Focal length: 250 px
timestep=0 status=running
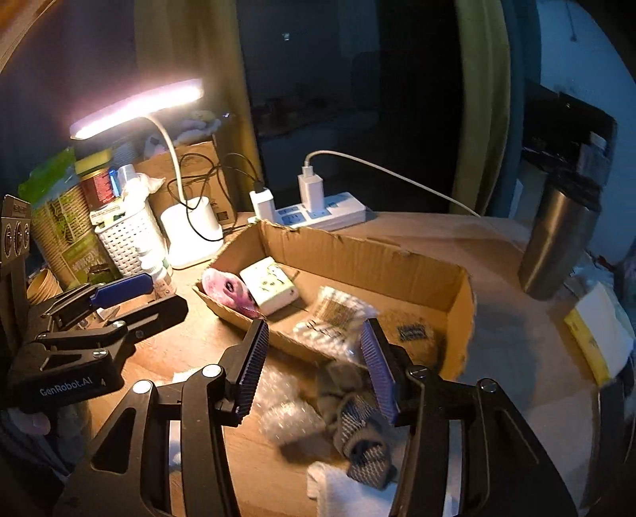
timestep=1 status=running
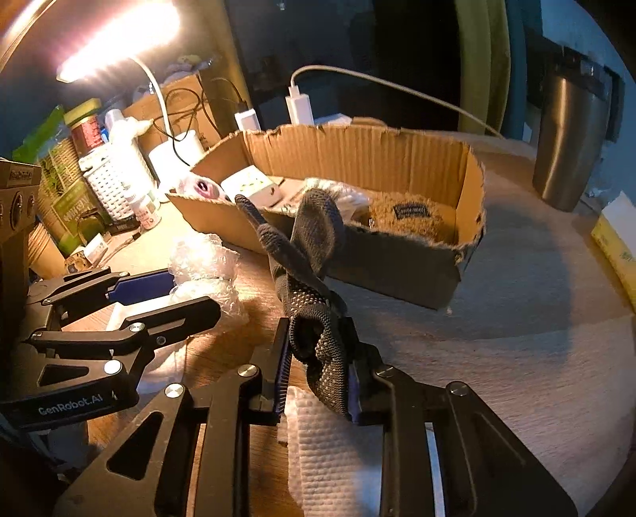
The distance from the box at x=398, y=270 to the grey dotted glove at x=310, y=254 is 6.0 centimetres.
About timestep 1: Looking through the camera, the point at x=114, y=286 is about 12.0 centimetres away.
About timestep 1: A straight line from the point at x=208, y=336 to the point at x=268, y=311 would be 5.0 centimetres long.
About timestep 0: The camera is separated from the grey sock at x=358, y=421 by 14.6 centimetres.
